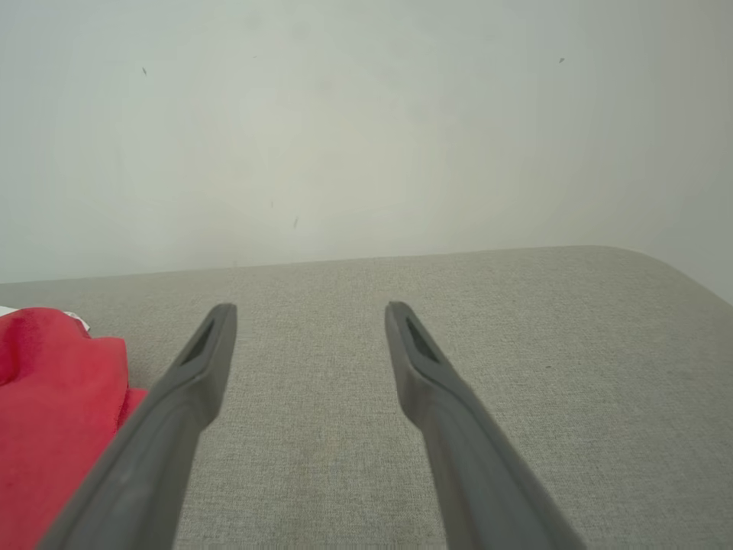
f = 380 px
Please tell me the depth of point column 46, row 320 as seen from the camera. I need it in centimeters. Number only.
23.4

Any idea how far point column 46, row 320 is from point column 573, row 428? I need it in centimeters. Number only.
35.3

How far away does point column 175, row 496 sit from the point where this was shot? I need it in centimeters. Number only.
6.3

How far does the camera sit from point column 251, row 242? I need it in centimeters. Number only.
59.5

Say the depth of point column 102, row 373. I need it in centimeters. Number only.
20.3

